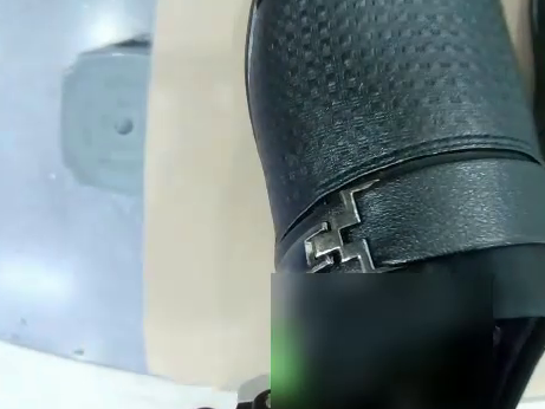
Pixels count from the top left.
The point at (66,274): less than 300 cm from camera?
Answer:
yes
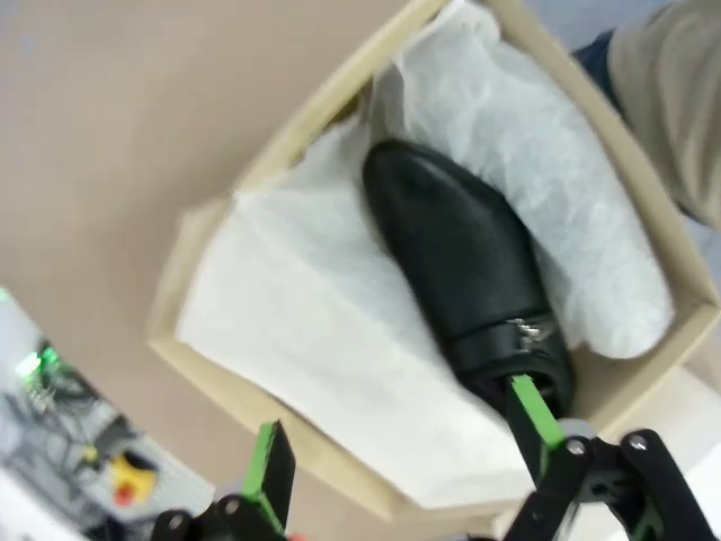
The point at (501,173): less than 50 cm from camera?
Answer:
yes
